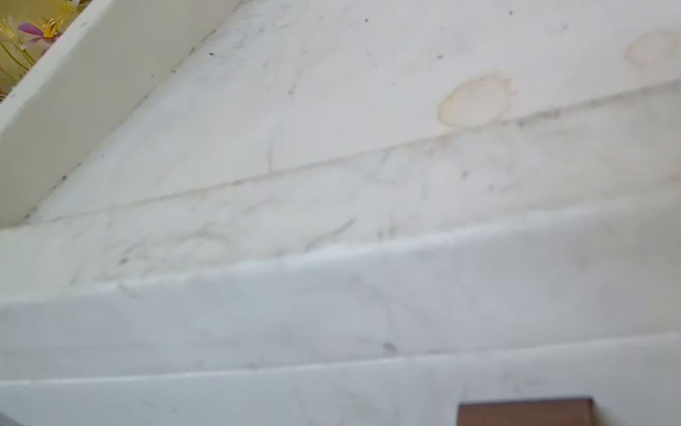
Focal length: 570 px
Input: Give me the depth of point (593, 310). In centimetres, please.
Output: 6.1 centimetres, roughly.
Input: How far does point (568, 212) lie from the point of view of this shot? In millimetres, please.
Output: About 56 millimetres.
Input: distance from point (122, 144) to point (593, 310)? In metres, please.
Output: Around 0.137 metres.
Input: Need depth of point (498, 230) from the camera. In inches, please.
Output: Around 2.4 inches.
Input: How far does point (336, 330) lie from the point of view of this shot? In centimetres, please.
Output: Approximately 8.2 centimetres.
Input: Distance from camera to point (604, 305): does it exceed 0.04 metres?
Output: Yes.
